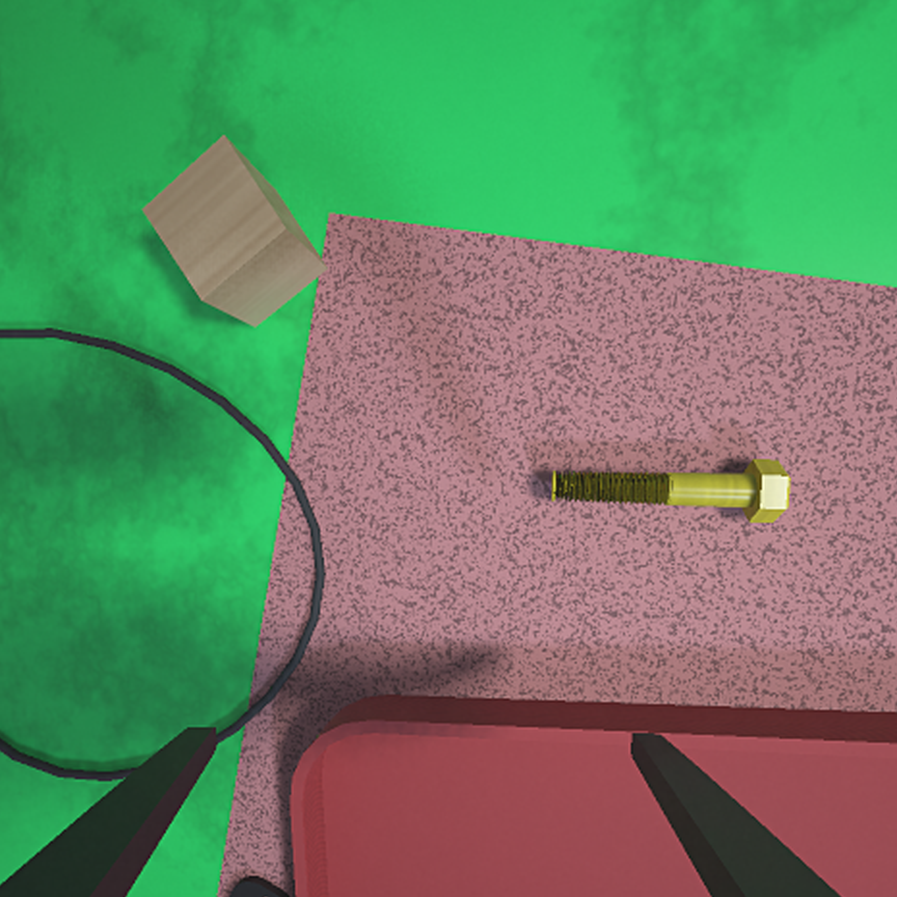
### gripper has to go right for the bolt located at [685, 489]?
yep

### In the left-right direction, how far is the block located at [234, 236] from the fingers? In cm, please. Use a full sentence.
Measured sideways from the fingers, the position of the block located at [234, 236] is 5.3 centimetres left.

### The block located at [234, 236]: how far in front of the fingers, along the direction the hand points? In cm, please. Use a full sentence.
Depth-wise, along the approach, the block located at [234, 236] lies in front of the fingers by 5.7 centimetres.

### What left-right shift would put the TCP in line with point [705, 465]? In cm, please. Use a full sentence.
The left/right displacement of point [705, 465] relative to the tool tip is 8.4 centimetres right.

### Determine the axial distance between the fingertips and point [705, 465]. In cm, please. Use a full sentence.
Ignoring sideways offset, point [705, 465] is ahead of the fingertips along the approach axis by 5.8 centimetres.

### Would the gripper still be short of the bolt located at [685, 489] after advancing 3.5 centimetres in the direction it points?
yep

